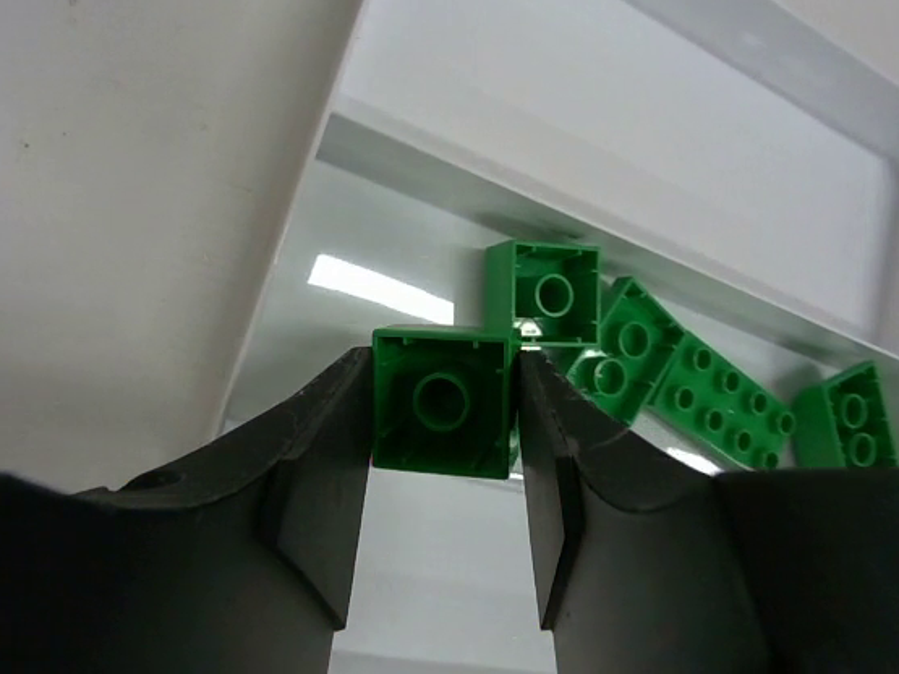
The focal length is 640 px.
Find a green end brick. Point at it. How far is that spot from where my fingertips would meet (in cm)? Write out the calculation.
Where the fingertips would meet: pixel (455, 363), depth ≈ 14.9 cm
Green end brick: pixel (439, 378), depth ≈ 14.1 cm
Ahead = object depth − fingertip depth = 14.1 − 14.9 = -0.8 cm
Right of the fingertips ≈ -0.3 cm
Down from the fingertips ≈ 0.3 cm
Total distance = √(ahead² + right² + down²) = √((-0.8)² + (-0.3)² + 0.3²) = 0.9 cm
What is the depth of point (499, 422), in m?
0.15
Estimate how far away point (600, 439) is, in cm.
9.1
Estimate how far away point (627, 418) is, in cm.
21.1
